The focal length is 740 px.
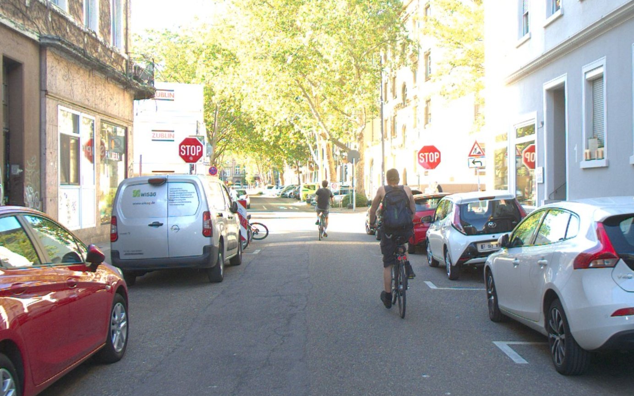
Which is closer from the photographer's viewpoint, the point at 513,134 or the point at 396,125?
the point at 513,134

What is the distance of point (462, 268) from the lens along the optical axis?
13032 millimetres

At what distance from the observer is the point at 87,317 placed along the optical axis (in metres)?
5.97

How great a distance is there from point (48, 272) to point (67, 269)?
0.36 meters

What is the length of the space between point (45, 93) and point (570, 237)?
13.3 meters

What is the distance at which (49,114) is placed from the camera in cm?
1653

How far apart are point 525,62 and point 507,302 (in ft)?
45.1

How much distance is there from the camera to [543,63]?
18750 millimetres

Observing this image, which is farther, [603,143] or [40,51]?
[40,51]

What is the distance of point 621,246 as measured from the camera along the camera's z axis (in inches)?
228

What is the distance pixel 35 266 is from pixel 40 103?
12.0m

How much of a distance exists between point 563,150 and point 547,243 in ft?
41.1

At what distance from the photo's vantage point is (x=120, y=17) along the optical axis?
2293cm

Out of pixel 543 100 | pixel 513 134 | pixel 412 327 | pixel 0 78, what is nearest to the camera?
pixel 412 327

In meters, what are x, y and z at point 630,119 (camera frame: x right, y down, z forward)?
(5.90, -1.40, 13.69)

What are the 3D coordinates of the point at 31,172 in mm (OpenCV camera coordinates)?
(-5997, -505, 15786)

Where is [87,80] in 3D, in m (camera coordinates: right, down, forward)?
(-5.86, -2.86, 19.11)

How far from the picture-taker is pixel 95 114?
19.8 metres

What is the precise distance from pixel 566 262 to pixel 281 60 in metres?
43.3

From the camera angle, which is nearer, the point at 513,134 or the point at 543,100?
the point at 543,100

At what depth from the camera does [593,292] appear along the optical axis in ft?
19.1

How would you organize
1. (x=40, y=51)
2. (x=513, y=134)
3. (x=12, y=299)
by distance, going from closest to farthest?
(x=12, y=299) → (x=40, y=51) → (x=513, y=134)

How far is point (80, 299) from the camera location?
5.79 m
